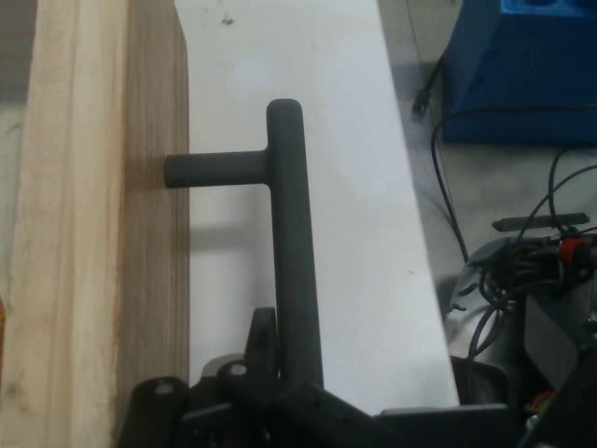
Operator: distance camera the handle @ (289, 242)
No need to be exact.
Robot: Estimated at 19 cm.
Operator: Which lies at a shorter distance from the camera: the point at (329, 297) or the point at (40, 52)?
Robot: Pretty sure it's the point at (40, 52).
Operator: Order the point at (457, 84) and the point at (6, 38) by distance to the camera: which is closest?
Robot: The point at (6, 38) is nearer the lens.
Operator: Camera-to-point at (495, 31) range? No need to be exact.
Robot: I'd say 79 cm.
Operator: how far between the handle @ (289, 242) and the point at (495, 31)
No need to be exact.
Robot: 71 cm or so.
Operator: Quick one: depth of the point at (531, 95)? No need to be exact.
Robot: It's about 90 cm away.
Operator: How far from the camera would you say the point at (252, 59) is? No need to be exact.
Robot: It's roughly 32 cm from the lens.
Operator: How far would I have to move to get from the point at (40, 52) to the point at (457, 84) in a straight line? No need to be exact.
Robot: The distance is about 90 cm.
